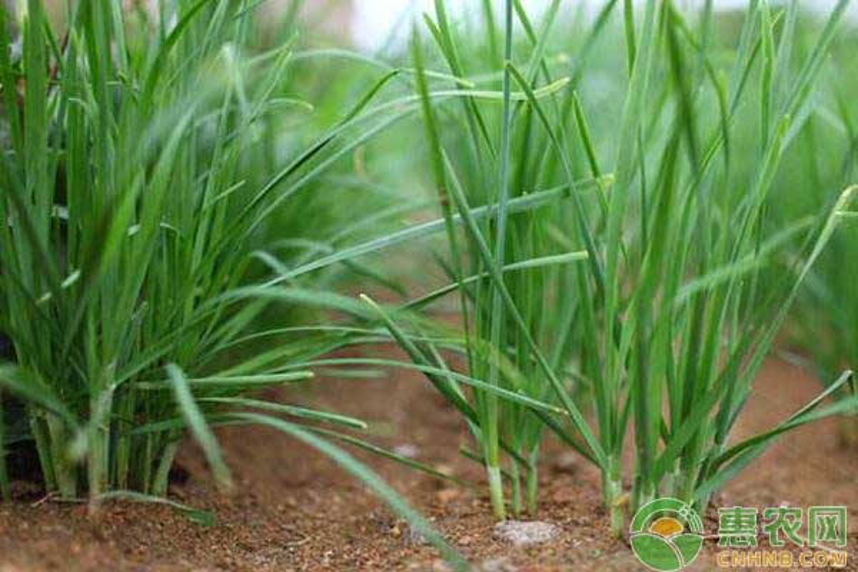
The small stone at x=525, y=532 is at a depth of 0.63 metres.
